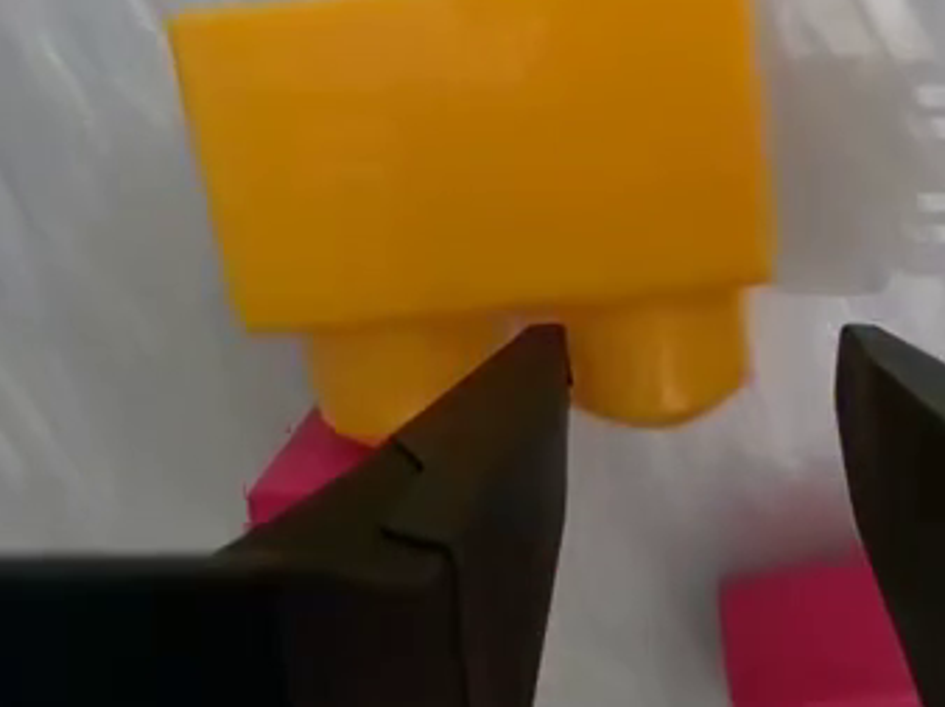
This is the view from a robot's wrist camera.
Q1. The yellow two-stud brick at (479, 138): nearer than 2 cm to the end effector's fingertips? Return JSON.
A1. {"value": false}

